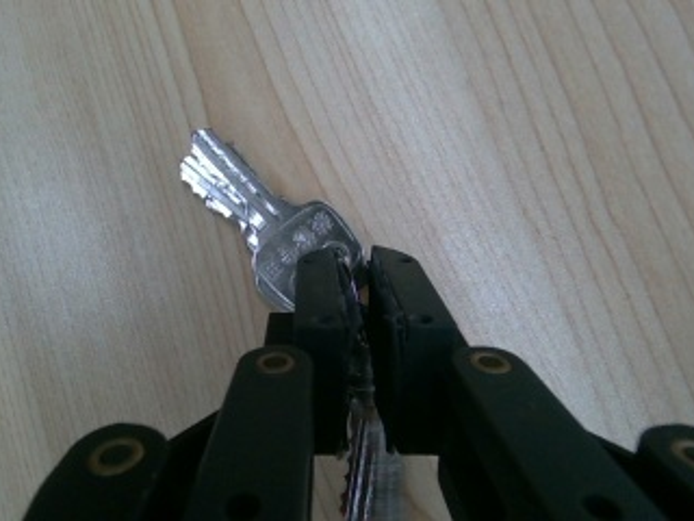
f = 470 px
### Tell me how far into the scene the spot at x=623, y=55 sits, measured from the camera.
12.5 cm

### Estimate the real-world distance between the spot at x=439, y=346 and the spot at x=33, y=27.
13.8 cm

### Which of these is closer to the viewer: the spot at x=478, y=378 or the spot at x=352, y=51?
the spot at x=478, y=378

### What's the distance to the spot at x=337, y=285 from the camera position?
8.5 cm

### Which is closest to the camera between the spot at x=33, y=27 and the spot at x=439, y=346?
the spot at x=439, y=346

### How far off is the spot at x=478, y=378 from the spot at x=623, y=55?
10.4 cm

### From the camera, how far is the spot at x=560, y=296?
11.8 cm

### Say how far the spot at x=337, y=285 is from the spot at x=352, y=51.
7.2 cm

